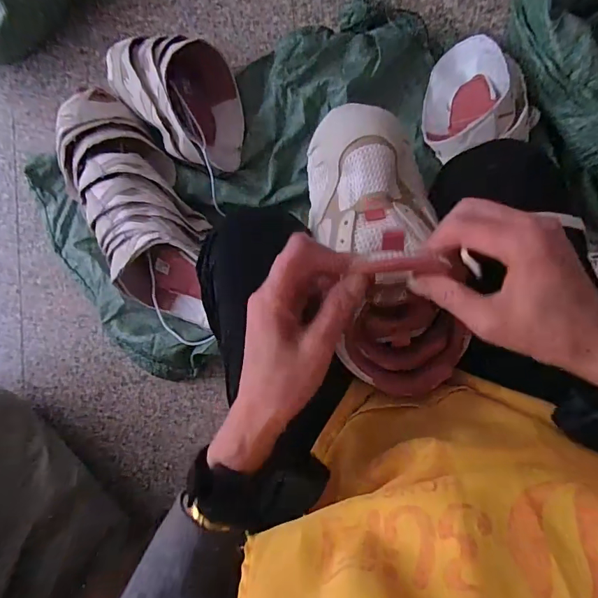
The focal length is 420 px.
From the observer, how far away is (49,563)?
577 mm

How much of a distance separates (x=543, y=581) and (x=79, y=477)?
2.172 ft

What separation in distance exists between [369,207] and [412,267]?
7.8 cm

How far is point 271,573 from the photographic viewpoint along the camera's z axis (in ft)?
0.747

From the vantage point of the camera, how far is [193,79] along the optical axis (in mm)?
697

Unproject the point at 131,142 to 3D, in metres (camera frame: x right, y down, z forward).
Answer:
(-0.289, -0.269, 0.723)

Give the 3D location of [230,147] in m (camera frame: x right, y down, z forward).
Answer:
(-0.124, -0.273, 0.755)

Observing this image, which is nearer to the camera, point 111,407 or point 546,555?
point 546,555

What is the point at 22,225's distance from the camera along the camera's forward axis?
31.57 inches

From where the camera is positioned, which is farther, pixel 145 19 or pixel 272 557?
pixel 145 19

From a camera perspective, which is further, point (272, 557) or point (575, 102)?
point (575, 102)

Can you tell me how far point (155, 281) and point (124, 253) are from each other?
76mm

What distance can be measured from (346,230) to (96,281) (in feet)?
1.835

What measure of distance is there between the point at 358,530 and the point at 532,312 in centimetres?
16.3

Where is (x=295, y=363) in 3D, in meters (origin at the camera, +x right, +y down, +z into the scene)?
(-0.002, 0.040, 0.258)

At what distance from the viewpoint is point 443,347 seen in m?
0.342

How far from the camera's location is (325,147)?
0.363 m

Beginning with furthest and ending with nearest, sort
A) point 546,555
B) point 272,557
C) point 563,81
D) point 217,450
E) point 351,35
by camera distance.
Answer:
point 351,35 → point 563,81 → point 217,450 → point 272,557 → point 546,555

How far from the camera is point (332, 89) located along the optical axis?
69.8 cm

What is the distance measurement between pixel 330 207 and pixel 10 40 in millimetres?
753

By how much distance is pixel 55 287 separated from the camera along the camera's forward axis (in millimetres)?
793

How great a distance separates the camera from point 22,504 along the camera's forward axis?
581 millimetres

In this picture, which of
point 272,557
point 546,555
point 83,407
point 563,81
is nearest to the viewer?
point 546,555
